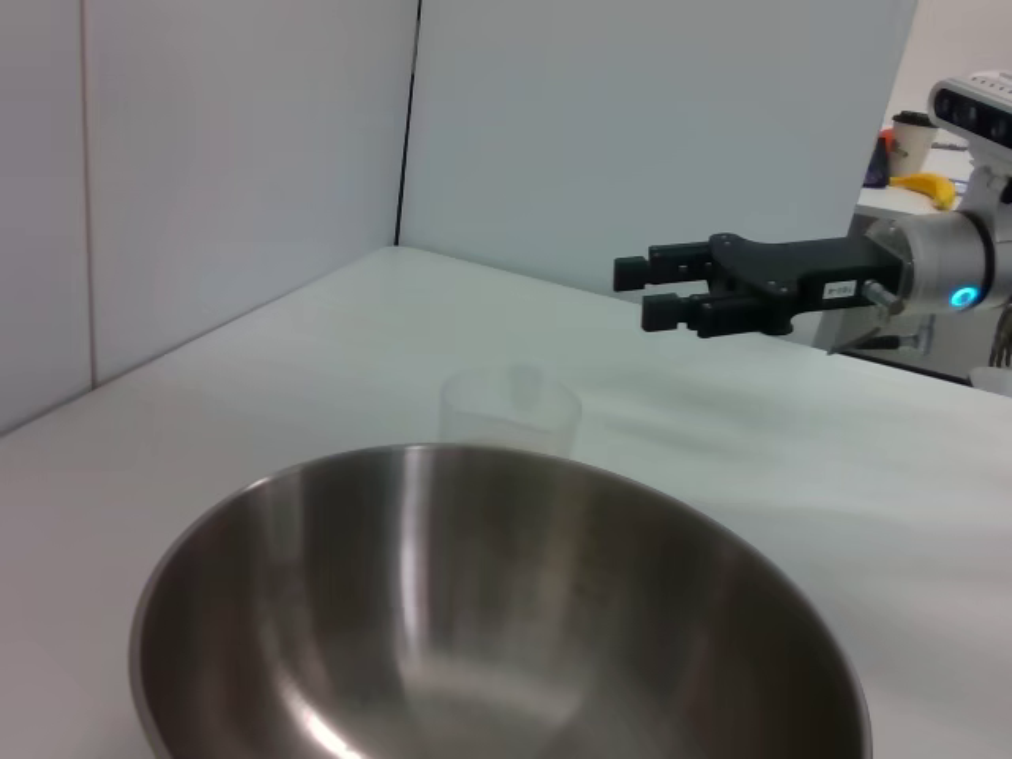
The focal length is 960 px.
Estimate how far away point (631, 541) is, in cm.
39.2
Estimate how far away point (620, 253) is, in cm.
86.9
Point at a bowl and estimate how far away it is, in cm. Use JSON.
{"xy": [416, 601], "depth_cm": 39.2}
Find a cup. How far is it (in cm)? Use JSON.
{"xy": [914, 133], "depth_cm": 177.5}
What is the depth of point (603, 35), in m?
0.806
